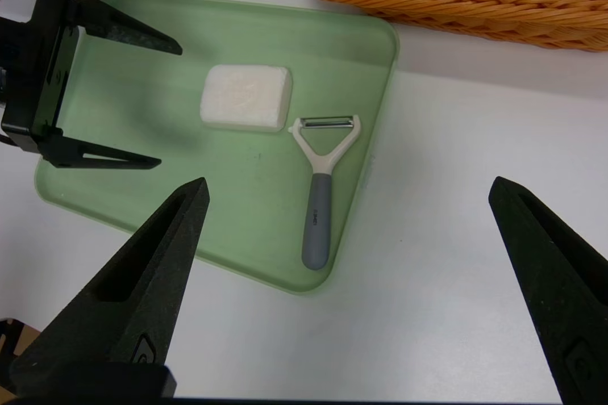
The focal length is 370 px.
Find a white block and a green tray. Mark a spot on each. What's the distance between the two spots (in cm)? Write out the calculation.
White block: pixel (246, 95), depth: about 35.0 cm
Green tray: pixel (129, 111), depth: about 42.1 cm
Gap in the image plane: about 14.8 cm
Depth gap = 42.1 - 35.0 = 7.1 cm
Straight-line distance = sqrt(gap in the image plane^2 + depth gap^2) = sqrt(14.8^2 + 7.1^2) = 16.4 cm
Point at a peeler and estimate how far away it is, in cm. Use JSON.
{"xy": [316, 232], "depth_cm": 32.2}
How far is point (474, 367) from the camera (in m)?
0.292
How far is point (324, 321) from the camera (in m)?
0.329
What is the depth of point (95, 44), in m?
0.451
